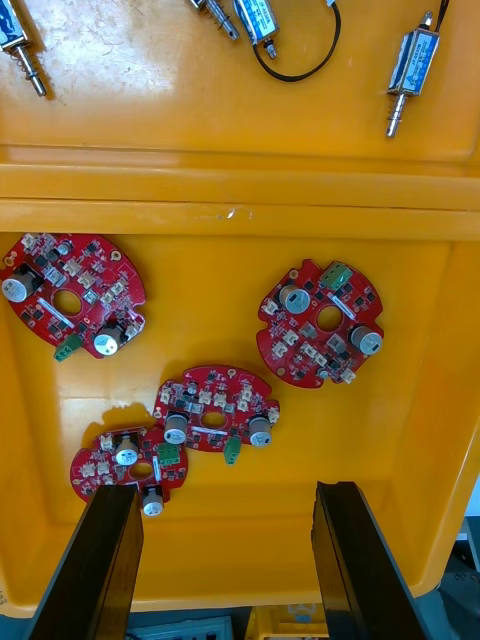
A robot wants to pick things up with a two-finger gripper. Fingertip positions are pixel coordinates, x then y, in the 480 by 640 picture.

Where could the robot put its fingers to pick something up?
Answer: [[371, 81], [430, 94]]

